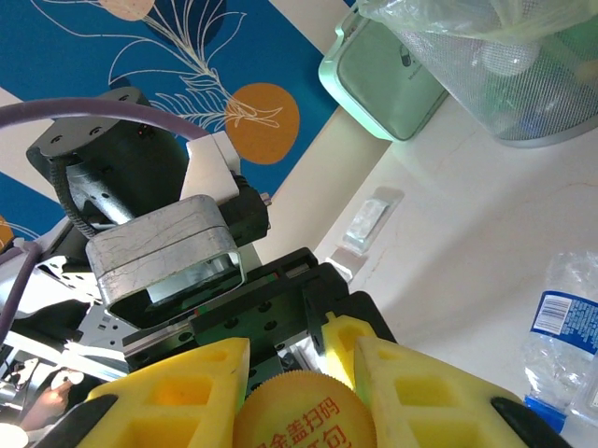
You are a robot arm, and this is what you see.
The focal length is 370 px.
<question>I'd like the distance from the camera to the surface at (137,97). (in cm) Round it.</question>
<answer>18 centimetres</answer>
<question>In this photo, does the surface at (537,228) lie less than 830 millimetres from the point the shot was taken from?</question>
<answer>yes</answer>
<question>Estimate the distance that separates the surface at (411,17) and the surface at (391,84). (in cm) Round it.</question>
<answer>30 centimetres</answer>
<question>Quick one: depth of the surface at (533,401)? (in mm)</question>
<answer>314 millimetres</answer>
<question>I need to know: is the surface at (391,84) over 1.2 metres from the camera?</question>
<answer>no</answer>
